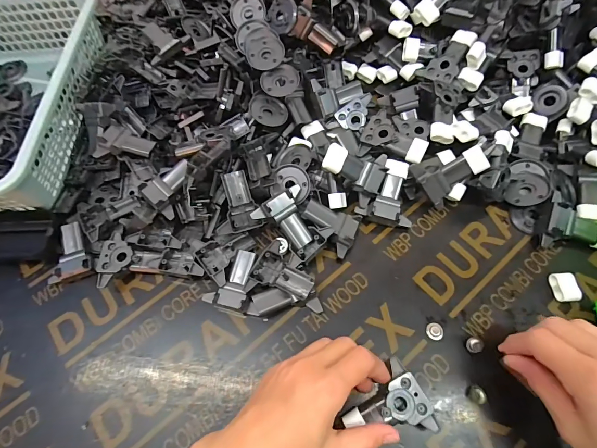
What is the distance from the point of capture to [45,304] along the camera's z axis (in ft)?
1.10

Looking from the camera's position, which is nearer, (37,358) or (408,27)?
(37,358)

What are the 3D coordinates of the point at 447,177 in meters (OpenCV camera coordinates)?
(0.150, -0.046, 0.335)

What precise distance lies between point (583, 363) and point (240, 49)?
0.42m

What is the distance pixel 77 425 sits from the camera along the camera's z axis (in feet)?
0.92

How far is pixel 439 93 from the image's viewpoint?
357mm

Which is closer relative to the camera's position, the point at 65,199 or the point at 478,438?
the point at 478,438

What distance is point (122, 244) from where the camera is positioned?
13.11 inches

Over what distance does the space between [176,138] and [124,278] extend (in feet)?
0.52

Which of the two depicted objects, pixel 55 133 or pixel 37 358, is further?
pixel 55 133

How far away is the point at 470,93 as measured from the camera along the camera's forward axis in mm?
375

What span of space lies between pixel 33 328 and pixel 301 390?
10.93 inches

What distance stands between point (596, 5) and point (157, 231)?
0.53 metres

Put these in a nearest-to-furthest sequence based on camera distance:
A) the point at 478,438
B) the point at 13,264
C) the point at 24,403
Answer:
the point at 478,438, the point at 24,403, the point at 13,264

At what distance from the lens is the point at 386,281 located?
1.070ft

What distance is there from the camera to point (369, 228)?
351mm

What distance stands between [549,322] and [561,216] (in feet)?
0.43

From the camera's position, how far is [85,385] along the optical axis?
0.968ft

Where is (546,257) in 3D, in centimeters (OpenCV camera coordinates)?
(24.3, 3.3, 32.8)

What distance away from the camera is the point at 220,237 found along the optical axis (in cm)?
34.5

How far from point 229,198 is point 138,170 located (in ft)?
0.38

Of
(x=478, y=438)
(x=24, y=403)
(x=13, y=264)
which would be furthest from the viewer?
(x=13, y=264)

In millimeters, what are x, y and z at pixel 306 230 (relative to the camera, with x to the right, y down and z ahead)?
(8, 7, 332)
